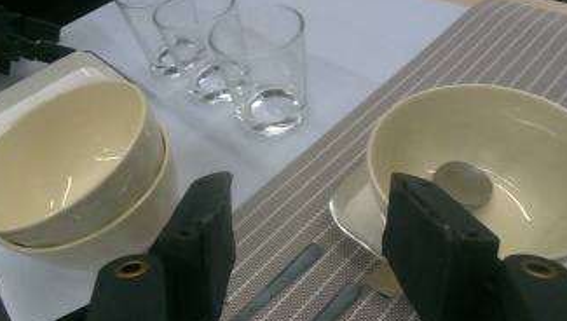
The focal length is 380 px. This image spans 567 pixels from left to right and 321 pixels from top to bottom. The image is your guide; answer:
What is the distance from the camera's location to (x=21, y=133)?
25.8cm

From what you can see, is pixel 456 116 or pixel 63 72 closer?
pixel 456 116

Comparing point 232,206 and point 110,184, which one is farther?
point 232,206

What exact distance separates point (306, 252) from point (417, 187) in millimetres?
173

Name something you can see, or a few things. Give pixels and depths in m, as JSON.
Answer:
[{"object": "bowl", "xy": [499, 170], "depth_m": 0.251}]

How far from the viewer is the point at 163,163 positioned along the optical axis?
23.8cm

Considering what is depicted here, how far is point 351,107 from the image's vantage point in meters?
0.342

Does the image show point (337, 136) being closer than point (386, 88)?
Yes

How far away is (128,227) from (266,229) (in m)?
0.094

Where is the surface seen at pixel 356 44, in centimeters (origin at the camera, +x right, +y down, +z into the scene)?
(7.7, -12.2, 40.4)

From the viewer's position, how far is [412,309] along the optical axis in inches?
8.69

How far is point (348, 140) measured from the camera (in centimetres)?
31.6

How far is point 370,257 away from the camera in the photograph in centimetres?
24.6

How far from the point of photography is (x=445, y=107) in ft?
0.805

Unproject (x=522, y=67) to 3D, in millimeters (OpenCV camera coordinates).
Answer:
(214, -83, 345)

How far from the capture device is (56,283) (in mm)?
265

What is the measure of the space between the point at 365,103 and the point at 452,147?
102 millimetres

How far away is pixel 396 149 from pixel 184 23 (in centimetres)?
24.4
